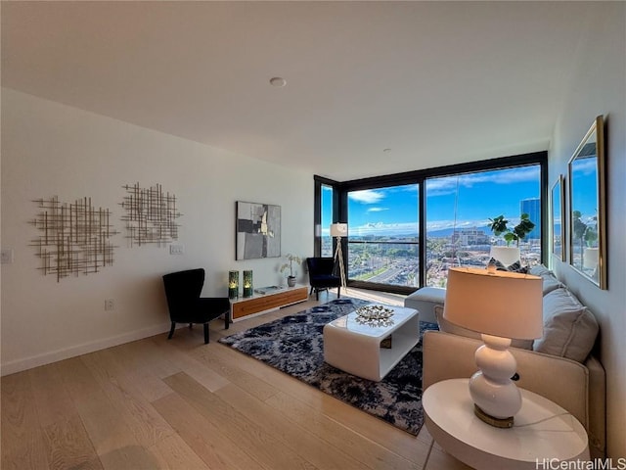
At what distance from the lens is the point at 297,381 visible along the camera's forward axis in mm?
2266

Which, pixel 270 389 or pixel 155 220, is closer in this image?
pixel 270 389

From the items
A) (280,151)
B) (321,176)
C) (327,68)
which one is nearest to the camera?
(327,68)

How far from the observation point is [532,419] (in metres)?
1.18

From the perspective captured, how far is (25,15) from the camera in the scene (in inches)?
62.2

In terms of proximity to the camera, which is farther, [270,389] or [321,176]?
[321,176]

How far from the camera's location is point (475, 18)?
1.59 metres

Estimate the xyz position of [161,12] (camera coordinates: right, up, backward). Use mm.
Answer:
(-899, 1323, -1552)

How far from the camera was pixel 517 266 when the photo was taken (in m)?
2.45

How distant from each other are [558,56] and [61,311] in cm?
489

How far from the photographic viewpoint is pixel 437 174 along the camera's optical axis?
5.11 m

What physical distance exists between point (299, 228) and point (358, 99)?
316 centimetres

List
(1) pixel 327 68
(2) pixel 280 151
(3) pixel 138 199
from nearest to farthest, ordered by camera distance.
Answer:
(1) pixel 327 68, (3) pixel 138 199, (2) pixel 280 151

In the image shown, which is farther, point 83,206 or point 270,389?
point 83,206

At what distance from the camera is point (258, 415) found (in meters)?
1.84

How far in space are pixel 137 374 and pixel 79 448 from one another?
2.65ft

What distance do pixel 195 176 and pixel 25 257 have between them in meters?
1.90

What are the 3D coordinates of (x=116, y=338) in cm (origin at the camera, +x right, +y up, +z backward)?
(-223, -117, -297)

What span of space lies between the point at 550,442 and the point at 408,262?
4.61 meters

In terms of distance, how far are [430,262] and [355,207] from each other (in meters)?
2.13

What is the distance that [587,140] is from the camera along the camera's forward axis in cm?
149

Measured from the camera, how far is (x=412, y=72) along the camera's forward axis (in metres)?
2.12

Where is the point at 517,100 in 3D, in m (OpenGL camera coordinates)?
(2.01, 1.32, -2.56)
